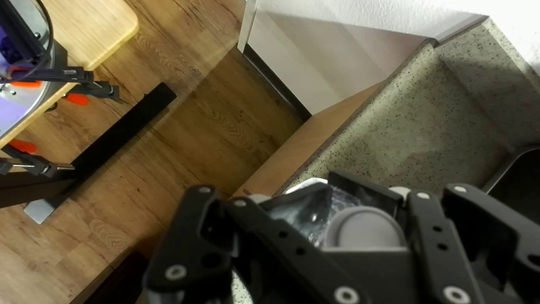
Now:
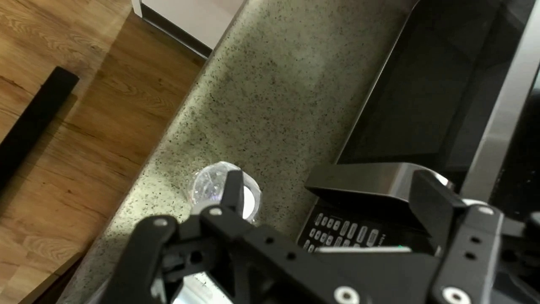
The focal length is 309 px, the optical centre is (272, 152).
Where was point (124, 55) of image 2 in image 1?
[218, 82]
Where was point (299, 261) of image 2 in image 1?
on the gripper
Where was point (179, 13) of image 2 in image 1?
[278, 63]
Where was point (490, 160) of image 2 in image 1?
out of view
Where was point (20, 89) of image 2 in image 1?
[127, 92]
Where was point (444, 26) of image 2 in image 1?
out of view
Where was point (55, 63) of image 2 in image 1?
[160, 77]
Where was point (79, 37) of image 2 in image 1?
[185, 59]
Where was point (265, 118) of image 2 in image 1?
hidden
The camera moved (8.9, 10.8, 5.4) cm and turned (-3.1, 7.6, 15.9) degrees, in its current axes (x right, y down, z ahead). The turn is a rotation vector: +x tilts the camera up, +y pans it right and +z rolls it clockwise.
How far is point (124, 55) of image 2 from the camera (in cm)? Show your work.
In image 1: (218, 82)
Lens distortion: small
With the camera's turn undone = (218, 82) rotated by (3.1, -7.6, -15.9) degrees = (153, 86)
Shift in y = 86 - 55 = 31 px
Pixels from centre = 86 - 152 = -66 px
Depth = (focal length * move down - pixels from centre * move ahead) / shift = (309 * 10.8 - (-66) * 5.4) / 31 = (3337.2 - (-356.4)) / 31 = 3693.6 / 31 = 119.1 cm
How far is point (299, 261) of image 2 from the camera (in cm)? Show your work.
In image 1: it moves with the camera, so can't triangulate
Depth by eye: about 8.4 cm
